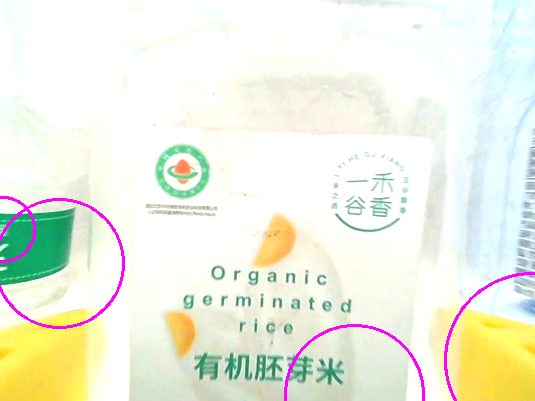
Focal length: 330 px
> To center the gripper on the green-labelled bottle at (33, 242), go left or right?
Left
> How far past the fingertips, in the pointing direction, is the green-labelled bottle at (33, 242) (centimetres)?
0.7 centimeters
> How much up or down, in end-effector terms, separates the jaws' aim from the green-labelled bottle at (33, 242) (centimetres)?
Up 2.3 centimeters
